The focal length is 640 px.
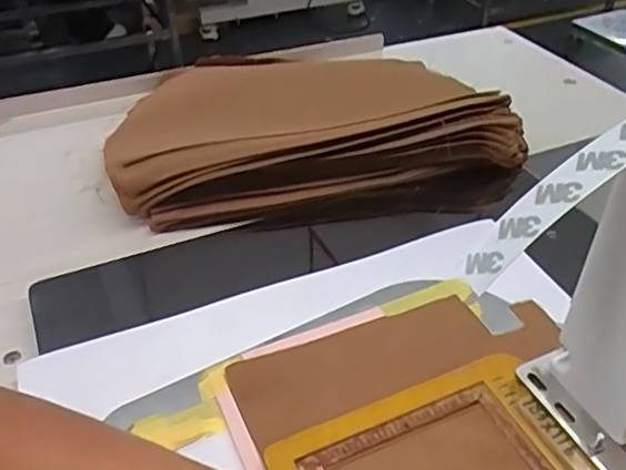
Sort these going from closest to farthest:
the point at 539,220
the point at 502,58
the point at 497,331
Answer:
the point at 539,220 → the point at 497,331 → the point at 502,58

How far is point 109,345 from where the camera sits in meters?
0.45

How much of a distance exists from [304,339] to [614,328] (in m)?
0.24

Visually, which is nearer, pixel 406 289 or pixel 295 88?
pixel 406 289

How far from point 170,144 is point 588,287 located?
398 millimetres

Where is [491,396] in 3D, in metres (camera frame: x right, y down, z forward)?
(0.114, 0.103, 0.405)

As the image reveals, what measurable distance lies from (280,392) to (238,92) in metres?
0.36

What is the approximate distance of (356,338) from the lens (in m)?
0.45

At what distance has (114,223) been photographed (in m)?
0.57

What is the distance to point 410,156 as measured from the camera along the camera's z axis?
583 mm

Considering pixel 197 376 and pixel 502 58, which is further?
pixel 502 58

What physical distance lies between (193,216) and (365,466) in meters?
0.28

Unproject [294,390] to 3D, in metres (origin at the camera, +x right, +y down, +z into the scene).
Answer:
(-0.012, 0.102, 0.415)

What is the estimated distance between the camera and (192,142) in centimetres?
56.3

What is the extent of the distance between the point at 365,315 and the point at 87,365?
7.90 inches

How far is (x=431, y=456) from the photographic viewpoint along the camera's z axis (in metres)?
0.38

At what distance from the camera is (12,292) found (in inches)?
19.81

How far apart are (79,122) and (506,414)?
546 millimetres

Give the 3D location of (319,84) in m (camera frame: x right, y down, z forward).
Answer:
(0.007, -0.168, 0.710)

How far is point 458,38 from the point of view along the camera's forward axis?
902 millimetres

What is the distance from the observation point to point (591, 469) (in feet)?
1.18

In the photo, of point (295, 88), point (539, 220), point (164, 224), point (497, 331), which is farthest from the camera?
point (295, 88)

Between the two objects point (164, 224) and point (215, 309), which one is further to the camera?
point (164, 224)
